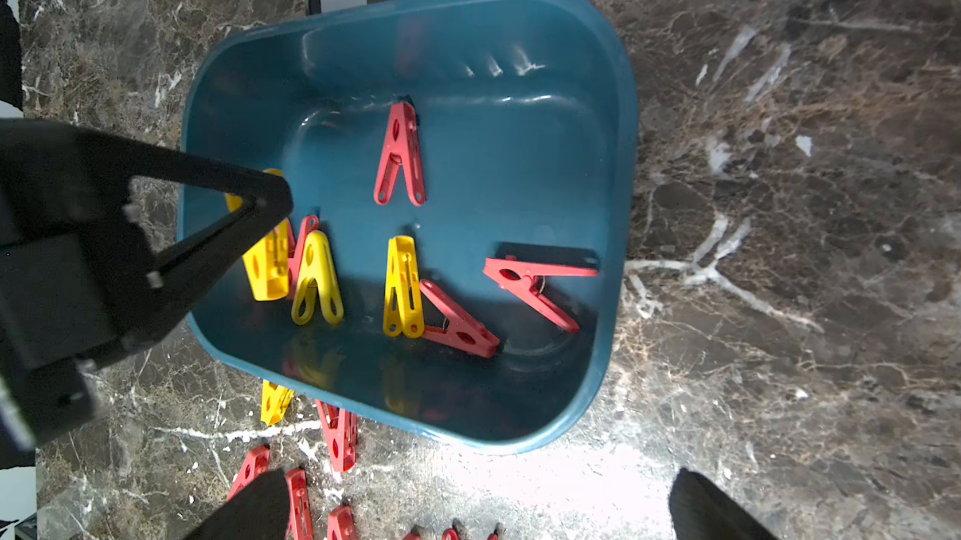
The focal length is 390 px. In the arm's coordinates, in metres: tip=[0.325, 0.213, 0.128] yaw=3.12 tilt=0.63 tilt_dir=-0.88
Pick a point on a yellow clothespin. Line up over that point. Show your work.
Yellow clothespin: at (266, 270)
Spot straight below the gripper: (539, 415)
Offset right in the image ~ -0.125 m
Offset up in the image ~ 0.048 m
Image right, in the arm's axes = (cos(yaw), sin(yaw)) = (cos(3.12), sin(3.12)) = (-1.000, 0.022)
Image up, in the arm's axes = (-sin(yaw), cos(yaw)) = (-0.022, -1.000)
Move = offset right * image right + offset up * image up = -0.125 * (-1.000, 0.022) + 0.048 * (-0.022, -1.000) = (0.124, -0.051) m
New position = tip + move = (0.325, 0.213) + (0.124, -0.051) = (0.449, 0.162) m
Length of the move = sqrt(0.124**2 + (-0.051)**2) = 0.134 m
Lined up to begin with (within 0.02 m)? 0.134 >= 0.02, so no
